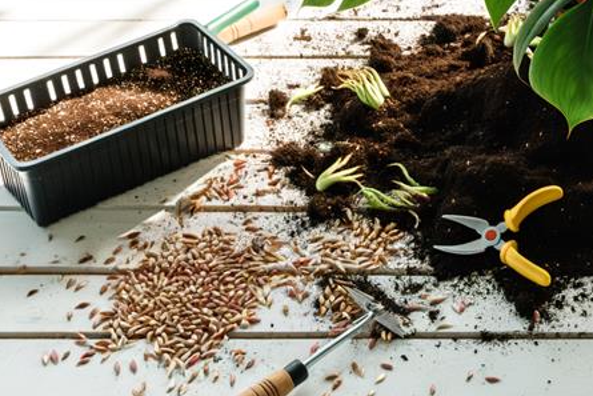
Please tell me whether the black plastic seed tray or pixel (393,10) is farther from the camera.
pixel (393,10)

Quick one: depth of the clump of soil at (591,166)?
1.66 meters

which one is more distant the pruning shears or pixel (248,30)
pixel (248,30)

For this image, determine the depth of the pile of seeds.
1.57 meters

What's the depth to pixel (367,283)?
1.57 meters

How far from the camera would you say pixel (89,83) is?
1.74 meters

